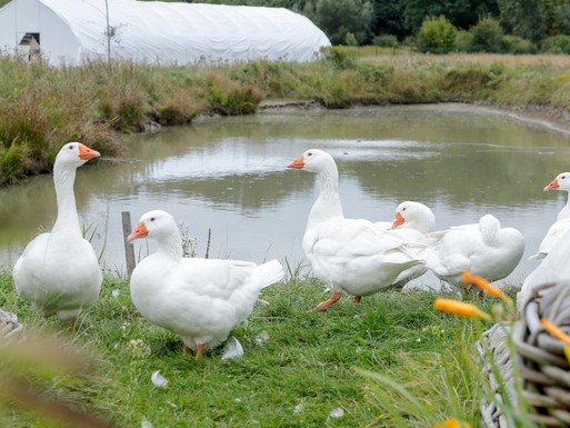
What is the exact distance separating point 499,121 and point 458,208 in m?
12.8

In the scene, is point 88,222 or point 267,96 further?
point 267,96

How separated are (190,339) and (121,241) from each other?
369 centimetres

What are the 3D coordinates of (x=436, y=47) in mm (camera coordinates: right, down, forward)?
(7403, -8162, 40799)

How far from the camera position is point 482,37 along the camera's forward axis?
133ft

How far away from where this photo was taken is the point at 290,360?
14.7 ft

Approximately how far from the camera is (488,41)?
4043 centimetres

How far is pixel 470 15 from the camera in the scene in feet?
166

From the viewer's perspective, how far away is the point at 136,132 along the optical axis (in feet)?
58.7

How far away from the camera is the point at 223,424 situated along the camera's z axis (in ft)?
12.0

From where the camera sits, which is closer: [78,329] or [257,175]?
[78,329]

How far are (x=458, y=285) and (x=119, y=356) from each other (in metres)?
2.59

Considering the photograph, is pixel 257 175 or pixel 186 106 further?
pixel 186 106

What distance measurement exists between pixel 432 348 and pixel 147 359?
151cm

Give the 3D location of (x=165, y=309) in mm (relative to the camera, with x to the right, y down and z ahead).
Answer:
(-608, 485, 4253)

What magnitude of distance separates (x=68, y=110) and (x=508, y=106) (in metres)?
15.6

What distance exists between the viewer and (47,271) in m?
4.31

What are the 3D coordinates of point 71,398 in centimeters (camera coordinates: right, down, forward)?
(-84, 73, 333)

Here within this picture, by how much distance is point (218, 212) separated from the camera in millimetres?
9638

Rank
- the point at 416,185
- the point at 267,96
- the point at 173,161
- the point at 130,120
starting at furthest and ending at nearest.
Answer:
1. the point at 267,96
2. the point at 130,120
3. the point at 173,161
4. the point at 416,185

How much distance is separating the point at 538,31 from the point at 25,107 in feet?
122

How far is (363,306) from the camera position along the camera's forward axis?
541cm

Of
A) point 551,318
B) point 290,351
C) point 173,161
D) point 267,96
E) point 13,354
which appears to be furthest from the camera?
point 267,96
